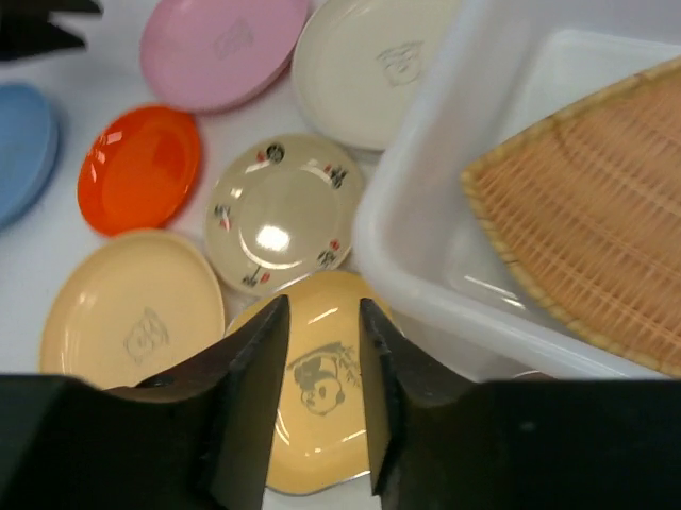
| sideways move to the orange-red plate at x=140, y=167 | Left: 20.8 cm. |
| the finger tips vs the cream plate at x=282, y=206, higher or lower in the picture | Lower. |
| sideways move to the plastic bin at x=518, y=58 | Right: 14.5 cm. |
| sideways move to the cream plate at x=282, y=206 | Left: 4.8 cm. |
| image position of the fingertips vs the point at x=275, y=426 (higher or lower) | Higher. |
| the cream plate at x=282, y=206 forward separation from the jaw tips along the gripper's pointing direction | 19.6 cm. |
